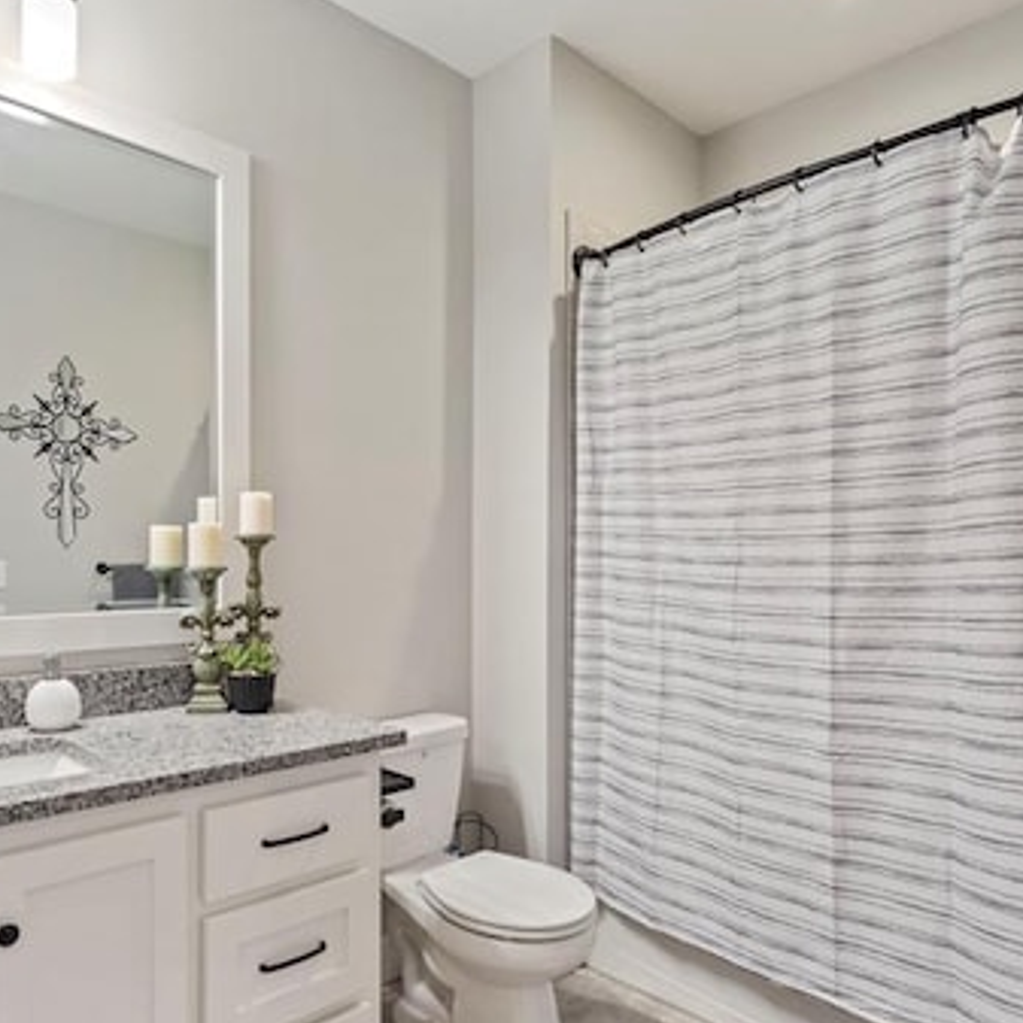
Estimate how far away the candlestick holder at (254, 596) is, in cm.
178.0
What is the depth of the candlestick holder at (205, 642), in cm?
172.7
